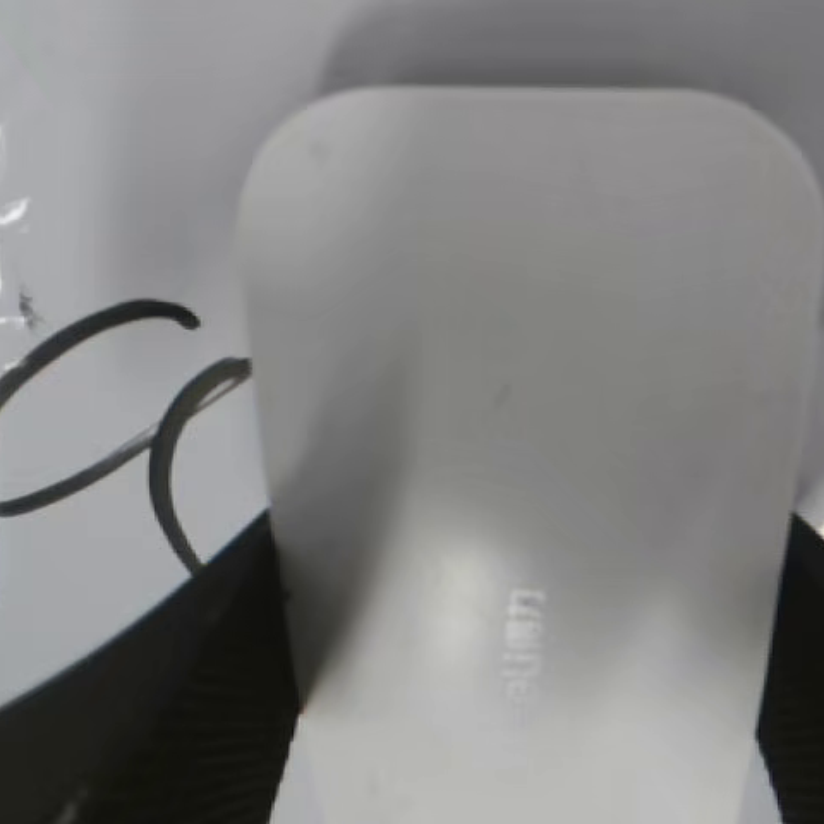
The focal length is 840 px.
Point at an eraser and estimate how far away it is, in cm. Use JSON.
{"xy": [527, 430], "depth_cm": 9.7}
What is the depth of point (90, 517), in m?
0.150
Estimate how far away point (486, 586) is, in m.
0.104
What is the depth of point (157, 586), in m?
0.156
